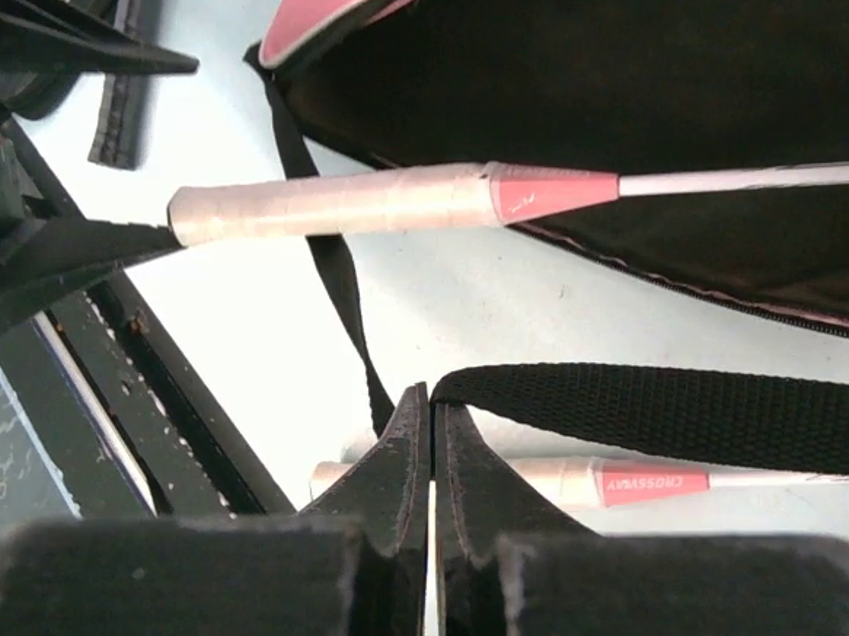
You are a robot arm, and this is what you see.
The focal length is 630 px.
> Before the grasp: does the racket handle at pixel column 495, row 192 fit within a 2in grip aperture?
Yes.
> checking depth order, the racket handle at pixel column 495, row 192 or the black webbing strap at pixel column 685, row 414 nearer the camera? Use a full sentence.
For the racket handle at pixel column 495, row 192 versus the black webbing strap at pixel column 685, row 414, closer to the camera is the black webbing strap.
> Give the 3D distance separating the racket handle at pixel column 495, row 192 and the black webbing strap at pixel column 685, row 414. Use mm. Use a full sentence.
distance from the racket handle at pixel column 495, row 192 to the black webbing strap at pixel column 685, row 414 is roughly 135mm
